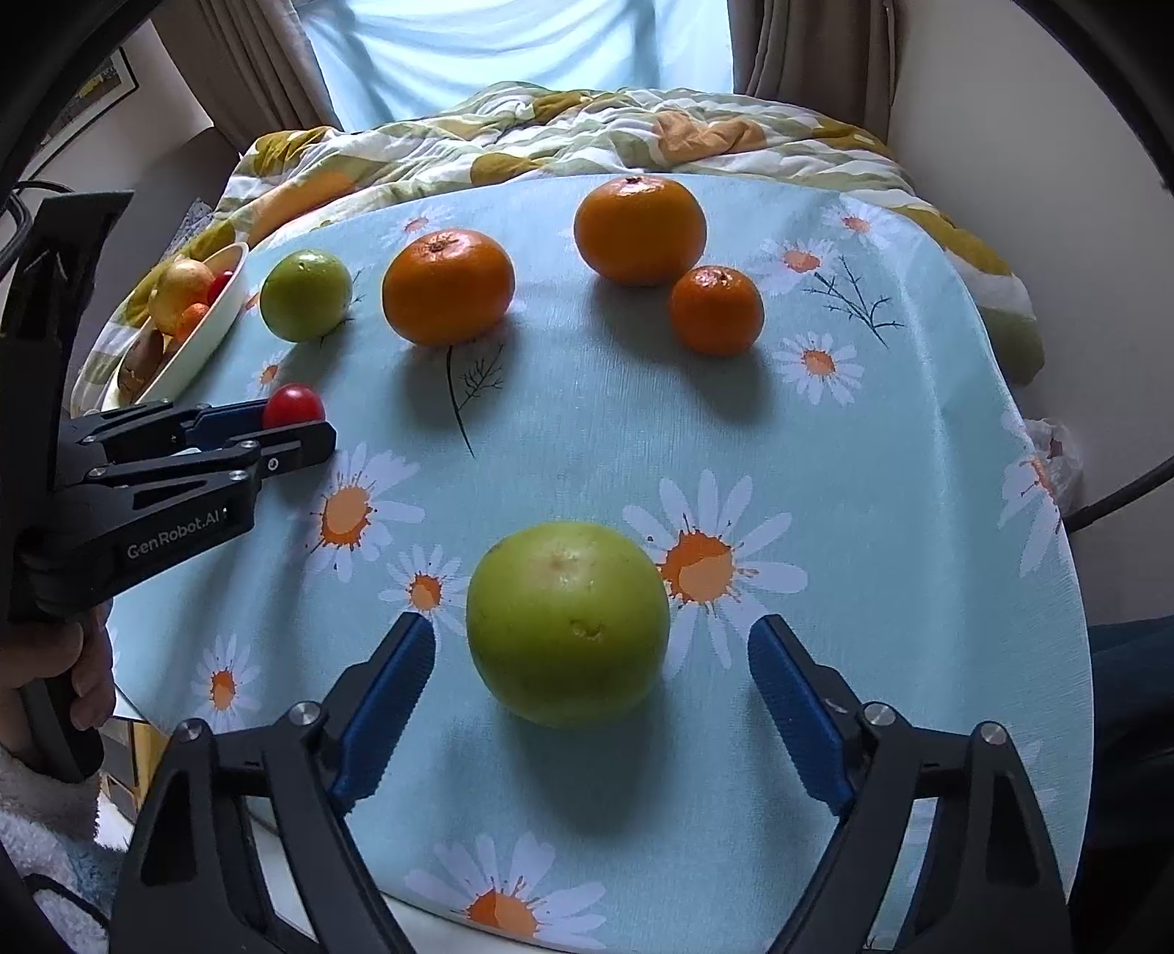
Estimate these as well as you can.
the large green fruit at pixel x=569, y=604 grip opening ... 1.8 in
the large green fruit at pixel x=569, y=604 distance to camera ... 3.5 in
the flowered quilt at pixel x=295, y=183-the red tomato at pixel x=291, y=405 closer to camera ... the red tomato
